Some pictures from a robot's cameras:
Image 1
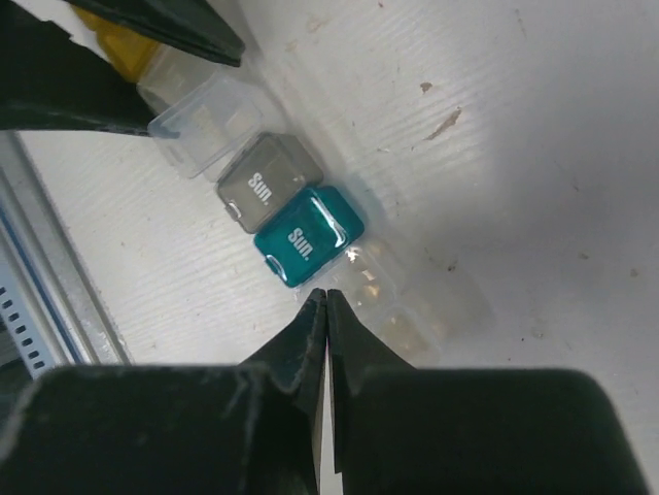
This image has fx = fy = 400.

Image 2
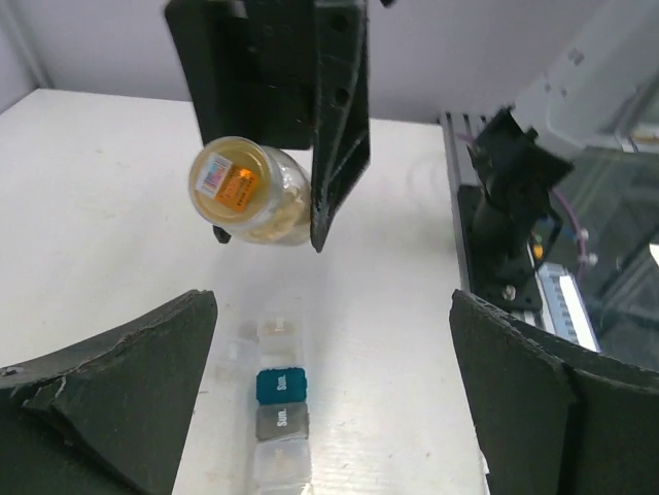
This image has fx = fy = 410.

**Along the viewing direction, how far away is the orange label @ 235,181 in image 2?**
The orange label @ 235,181 in image 2 is at a depth of 0.17 m.

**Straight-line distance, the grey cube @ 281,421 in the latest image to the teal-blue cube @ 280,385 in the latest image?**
The straight-line distance between the grey cube @ 281,421 in the latest image and the teal-blue cube @ 280,385 in the latest image is 0.03 m.

